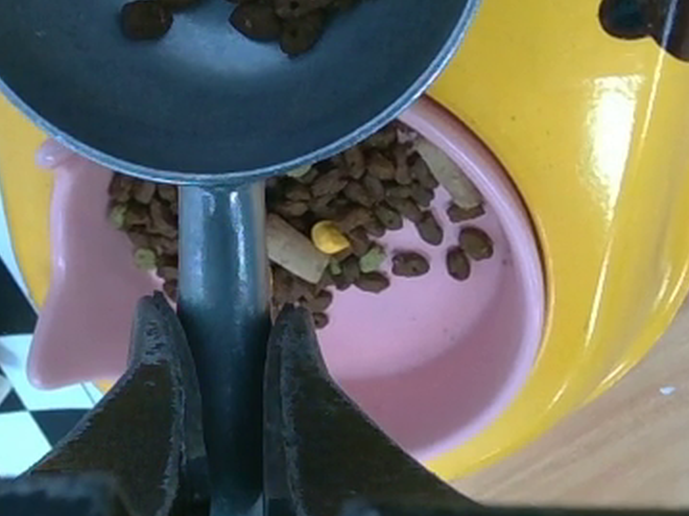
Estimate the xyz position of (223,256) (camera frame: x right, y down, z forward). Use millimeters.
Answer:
(-18, 0, 119)

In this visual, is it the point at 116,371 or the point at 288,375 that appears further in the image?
the point at 116,371

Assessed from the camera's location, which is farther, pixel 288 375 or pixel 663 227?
pixel 663 227

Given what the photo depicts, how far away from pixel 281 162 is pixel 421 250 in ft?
0.38

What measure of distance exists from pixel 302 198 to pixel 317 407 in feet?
0.41

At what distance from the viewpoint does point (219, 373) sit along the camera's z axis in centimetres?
10.5

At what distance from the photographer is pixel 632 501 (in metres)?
0.29

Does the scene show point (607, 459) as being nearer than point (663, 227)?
No

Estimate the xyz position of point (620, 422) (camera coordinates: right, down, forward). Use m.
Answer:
(0.086, 0.052, 0.274)

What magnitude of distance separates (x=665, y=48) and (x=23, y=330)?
237 millimetres

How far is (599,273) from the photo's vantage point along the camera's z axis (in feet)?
0.65

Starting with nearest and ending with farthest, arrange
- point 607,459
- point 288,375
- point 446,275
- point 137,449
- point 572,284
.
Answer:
point 137,449 → point 288,375 → point 572,284 → point 446,275 → point 607,459

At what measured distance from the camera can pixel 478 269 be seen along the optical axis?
22.6 centimetres

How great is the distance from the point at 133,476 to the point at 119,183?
15.9 cm

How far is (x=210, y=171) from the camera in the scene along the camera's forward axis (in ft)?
0.38

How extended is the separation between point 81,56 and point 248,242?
0.04 metres

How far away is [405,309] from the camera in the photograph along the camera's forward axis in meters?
0.24

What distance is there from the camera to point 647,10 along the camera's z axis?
16.1 cm

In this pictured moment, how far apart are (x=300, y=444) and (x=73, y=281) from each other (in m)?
0.16

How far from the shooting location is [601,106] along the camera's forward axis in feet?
0.57

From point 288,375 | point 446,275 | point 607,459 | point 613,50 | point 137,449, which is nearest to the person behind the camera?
point 137,449

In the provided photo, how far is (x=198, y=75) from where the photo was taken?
13.2 centimetres

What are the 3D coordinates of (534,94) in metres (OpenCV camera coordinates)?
(0.038, -0.034, 0.174)
